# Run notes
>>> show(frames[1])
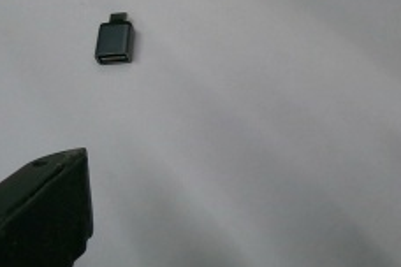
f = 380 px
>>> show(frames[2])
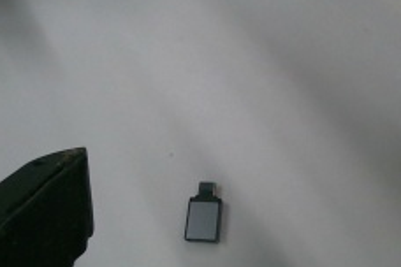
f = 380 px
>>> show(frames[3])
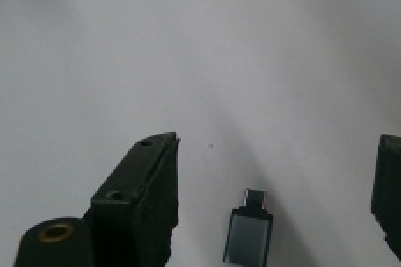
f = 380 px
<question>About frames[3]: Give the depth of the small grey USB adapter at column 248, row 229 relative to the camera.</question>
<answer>129 millimeters</answer>
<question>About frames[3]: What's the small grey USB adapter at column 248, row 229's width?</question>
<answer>14 millimeters</answer>
